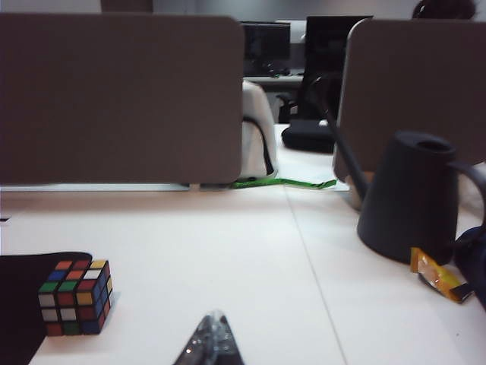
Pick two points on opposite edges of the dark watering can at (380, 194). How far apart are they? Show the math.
Actual span ~ 18.6 cm
Opposite edges: (359, 237), (412, 132)
Span in pixels = sqrt((412 - 359)**2 + (237 - 132)**2) = 118 px
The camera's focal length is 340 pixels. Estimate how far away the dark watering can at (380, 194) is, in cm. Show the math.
Depth = focal length * actual span / span in pixels = 340 * 18.6 / 118 = 53.6 cm
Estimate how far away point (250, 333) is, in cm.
38.7
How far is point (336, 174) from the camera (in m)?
0.749
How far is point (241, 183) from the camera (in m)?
0.777
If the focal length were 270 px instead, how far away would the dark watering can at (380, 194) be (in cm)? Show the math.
Depth = focal length * actual span / span in pixels = 270 * 18.6 / 118 = 42.6 cm
